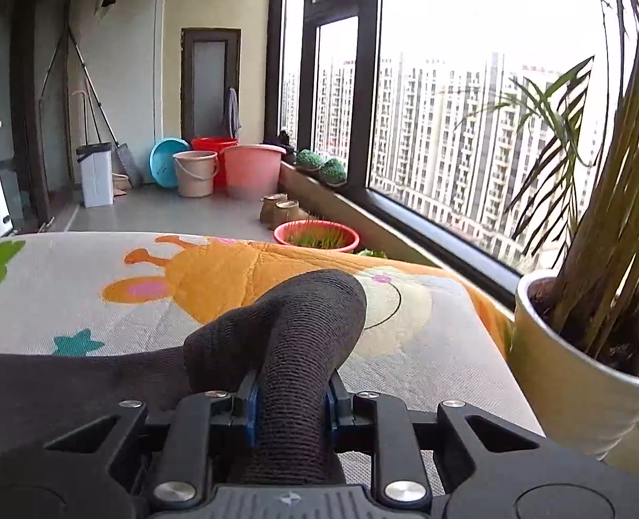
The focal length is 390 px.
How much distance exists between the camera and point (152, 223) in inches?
77.55

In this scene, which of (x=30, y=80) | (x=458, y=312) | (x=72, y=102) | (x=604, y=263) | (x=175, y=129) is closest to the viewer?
(x=458, y=312)

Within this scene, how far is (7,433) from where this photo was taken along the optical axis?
147mm

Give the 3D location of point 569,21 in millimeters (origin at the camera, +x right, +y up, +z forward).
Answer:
(751, 716, 819)

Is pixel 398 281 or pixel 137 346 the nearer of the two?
pixel 137 346

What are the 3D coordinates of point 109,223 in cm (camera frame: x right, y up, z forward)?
(-116.7, 22.1, 196.5)

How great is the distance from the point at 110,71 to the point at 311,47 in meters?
1.40

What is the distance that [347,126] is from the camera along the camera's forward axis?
77.58 inches

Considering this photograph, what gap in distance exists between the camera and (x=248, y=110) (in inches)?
111.92

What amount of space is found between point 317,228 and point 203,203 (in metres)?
0.95

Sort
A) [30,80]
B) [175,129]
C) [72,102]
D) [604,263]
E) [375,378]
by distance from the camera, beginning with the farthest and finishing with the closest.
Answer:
[175,129] → [72,102] → [30,80] → [604,263] → [375,378]

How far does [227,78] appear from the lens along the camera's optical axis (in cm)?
266.7

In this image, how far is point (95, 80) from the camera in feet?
7.25

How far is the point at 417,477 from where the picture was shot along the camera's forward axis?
0.197 ft

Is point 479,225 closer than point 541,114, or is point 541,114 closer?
point 541,114

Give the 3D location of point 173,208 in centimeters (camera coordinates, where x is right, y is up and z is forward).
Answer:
(-85.8, 31.2, 219.0)

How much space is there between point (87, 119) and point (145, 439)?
292.0 centimetres

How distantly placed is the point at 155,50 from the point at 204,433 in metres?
2.94

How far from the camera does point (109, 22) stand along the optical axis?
81.41 inches

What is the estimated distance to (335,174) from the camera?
1.94 metres

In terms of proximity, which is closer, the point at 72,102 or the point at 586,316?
the point at 586,316

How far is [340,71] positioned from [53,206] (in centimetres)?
184.2

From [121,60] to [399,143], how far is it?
2038 millimetres
